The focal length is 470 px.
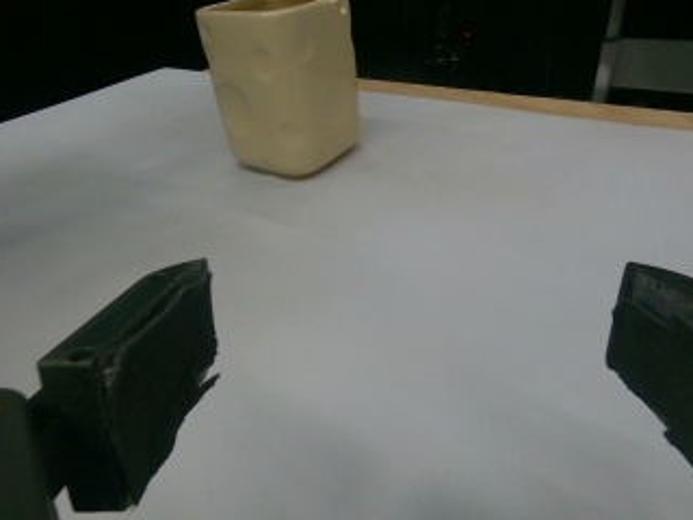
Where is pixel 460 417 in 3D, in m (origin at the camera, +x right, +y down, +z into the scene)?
(0.042, 0.058, 0.172)

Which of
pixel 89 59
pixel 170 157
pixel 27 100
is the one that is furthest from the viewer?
pixel 89 59

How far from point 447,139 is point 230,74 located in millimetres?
170

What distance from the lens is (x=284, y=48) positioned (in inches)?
11.22

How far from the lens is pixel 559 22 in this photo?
1.423m

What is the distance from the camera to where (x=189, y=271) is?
0.089 metres

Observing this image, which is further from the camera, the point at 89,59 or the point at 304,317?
the point at 89,59

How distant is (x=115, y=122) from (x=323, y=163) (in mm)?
280

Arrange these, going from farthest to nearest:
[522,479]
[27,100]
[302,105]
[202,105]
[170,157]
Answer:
[27,100], [202,105], [170,157], [302,105], [522,479]

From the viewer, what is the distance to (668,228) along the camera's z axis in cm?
24.7

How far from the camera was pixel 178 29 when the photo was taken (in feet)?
2.832

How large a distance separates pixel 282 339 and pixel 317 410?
0.043 meters

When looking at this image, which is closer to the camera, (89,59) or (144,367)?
(144,367)

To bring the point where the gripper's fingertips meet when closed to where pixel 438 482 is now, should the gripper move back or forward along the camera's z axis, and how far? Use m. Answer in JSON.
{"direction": "forward", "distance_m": 0.042}

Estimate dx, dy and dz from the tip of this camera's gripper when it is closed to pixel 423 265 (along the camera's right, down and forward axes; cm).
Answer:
(2.8, -0.4, 13.5)

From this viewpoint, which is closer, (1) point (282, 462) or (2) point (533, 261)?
(1) point (282, 462)

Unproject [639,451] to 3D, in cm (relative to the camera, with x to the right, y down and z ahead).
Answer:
(9.8, 6.4, 15.3)

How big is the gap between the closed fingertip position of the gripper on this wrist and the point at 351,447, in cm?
8.3

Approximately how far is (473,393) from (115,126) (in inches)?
17.83

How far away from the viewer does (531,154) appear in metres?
0.336

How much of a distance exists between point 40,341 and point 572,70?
169.0 cm

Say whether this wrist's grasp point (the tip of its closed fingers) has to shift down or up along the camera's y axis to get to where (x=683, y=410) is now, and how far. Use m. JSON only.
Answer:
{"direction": "down", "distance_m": 0.018}

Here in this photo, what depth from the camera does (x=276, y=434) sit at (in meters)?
0.176

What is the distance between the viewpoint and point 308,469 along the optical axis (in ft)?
0.535

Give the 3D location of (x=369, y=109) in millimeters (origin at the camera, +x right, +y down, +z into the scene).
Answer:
(22, -145, 451)

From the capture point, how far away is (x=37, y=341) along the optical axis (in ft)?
0.761

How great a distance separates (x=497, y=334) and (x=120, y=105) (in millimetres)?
518
